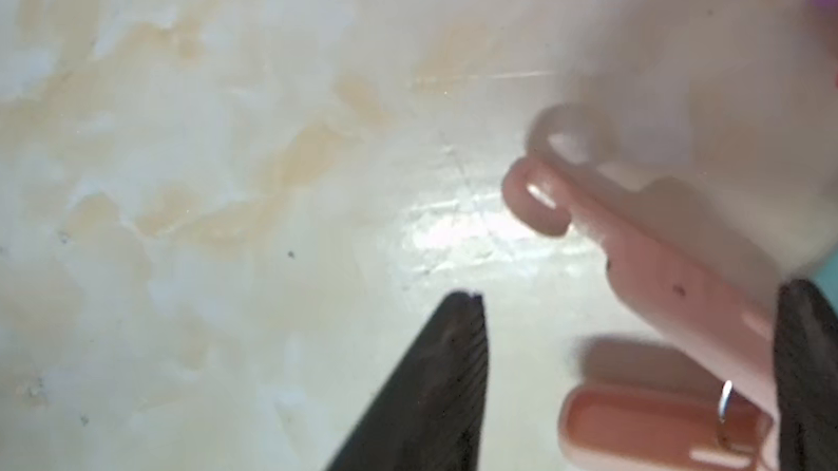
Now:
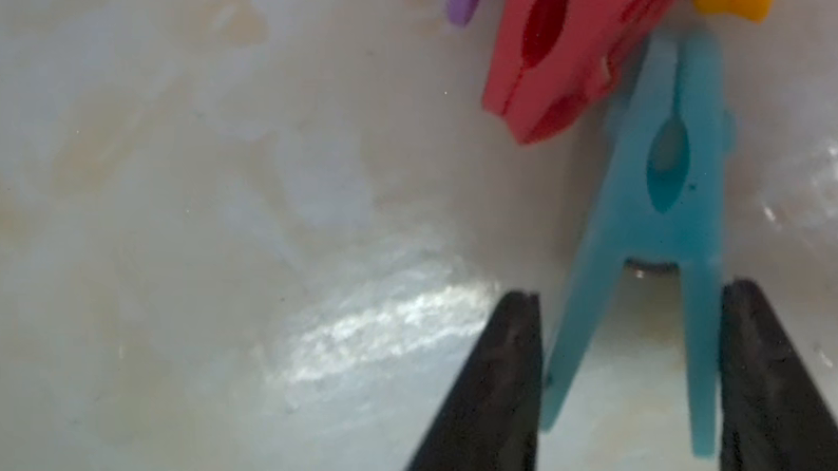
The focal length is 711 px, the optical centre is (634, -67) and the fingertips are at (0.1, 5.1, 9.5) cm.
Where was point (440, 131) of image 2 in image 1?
[768, 92]
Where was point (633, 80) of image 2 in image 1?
out of view
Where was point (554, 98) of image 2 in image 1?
out of view
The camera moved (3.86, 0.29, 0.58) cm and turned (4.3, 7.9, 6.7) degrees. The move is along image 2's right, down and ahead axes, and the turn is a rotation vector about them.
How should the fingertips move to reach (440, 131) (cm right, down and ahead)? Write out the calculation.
In image 1: (768, 92)
Lens distortion: small
Without the rotation = (768, 92) rotated by (-4.3, -7.9, -6.7) degrees = (691, 134)
Disparity in x = 691 - 440 = 251 px
Pixels from centre = 691 - 634 = 57 px
Depth = (focal length · move right - pixels from centre · move ahead) / disparity = (711 · 3.86 - 57 · 0.58) / 251 = (2744.46 - 33.06) / 251 = 2711.4 / 251 = 10.8 cm
Right of the camera ≈ -2.9 cm
Down from the camera ≈ 2.8 cm
Offset = (right, down, depth) - fingertips = (-2.9, 2.8, 10.8) - (0.1, 5.1, 9.5) = (-3.0, -2.3, 1.3) cm
Between the fingers? no
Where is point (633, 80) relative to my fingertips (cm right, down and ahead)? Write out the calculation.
In image 1: out of view, so can't triangulate
Estimated depth ≈ 10.1 cm
Right of the camera ≈ 0.0 cm
Down from the camera ≈ 1.9 cm
Offset = (right, down, depth) - fingertips = (0.0, 1.9, 10.1) - (0.1, 5.1, 9.5) = (-0.1, -3.2, 0.6) cm
Between the fingers? no
